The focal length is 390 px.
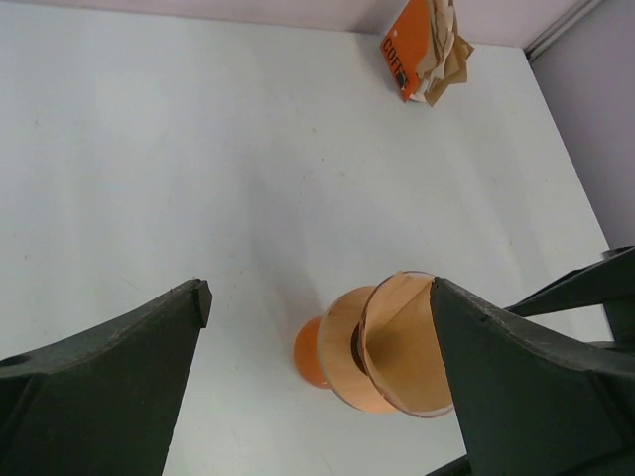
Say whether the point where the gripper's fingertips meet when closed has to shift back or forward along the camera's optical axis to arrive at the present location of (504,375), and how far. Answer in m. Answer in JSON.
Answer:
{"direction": "back", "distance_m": 0.059}

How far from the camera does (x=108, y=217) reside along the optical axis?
17.71 inches

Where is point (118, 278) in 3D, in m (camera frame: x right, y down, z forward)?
(-0.228, 0.042, 0.434)

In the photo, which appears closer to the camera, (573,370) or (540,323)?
(573,370)

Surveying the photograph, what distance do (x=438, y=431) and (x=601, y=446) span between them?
0.524m

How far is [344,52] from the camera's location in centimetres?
66.8

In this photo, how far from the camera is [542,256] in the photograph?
2.288 ft

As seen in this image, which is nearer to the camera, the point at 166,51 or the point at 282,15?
the point at 166,51

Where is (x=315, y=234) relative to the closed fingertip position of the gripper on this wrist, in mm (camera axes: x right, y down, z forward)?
(-6, -26, 392)

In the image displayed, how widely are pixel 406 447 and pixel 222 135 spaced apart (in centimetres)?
48.3

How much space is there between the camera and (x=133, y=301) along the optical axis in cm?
43.2

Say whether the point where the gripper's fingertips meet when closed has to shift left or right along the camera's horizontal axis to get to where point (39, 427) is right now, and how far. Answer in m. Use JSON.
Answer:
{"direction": "left", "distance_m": 0.045}

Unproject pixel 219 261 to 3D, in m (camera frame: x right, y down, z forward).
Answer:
(-0.126, 0.025, 0.482)

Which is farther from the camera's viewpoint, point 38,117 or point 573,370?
point 38,117

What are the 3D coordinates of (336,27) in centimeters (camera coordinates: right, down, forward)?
(2.8, -37.3, 67.2)

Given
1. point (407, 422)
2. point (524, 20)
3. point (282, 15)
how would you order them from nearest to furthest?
point (407, 422) < point (282, 15) < point (524, 20)

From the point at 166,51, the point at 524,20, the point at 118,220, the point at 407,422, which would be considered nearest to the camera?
the point at 118,220

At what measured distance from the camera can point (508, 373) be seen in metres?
0.089

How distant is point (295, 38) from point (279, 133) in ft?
0.624

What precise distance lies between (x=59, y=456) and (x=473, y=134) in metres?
0.776

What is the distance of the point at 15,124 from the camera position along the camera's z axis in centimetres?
44.3

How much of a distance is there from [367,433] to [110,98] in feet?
1.764

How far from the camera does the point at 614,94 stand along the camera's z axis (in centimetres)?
78.6

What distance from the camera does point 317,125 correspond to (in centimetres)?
59.9

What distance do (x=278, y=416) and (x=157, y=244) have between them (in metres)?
0.248

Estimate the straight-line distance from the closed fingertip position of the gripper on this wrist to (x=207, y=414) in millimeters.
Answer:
350

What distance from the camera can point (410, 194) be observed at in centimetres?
62.6
